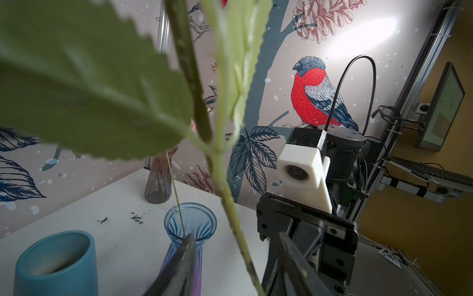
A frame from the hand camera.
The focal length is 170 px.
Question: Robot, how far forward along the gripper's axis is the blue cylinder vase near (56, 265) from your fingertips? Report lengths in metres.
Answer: roughly 0.084 m

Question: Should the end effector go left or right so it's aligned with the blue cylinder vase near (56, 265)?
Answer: left

